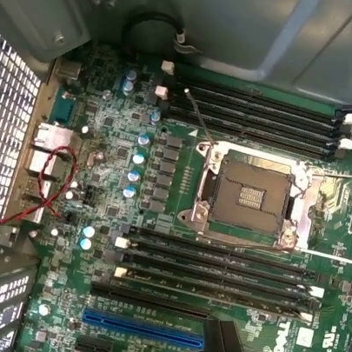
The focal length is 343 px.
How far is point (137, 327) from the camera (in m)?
0.246
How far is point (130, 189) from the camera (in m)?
0.254
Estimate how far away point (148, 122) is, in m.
0.266
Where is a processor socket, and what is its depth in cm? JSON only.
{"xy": [247, 196], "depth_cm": 26.8}
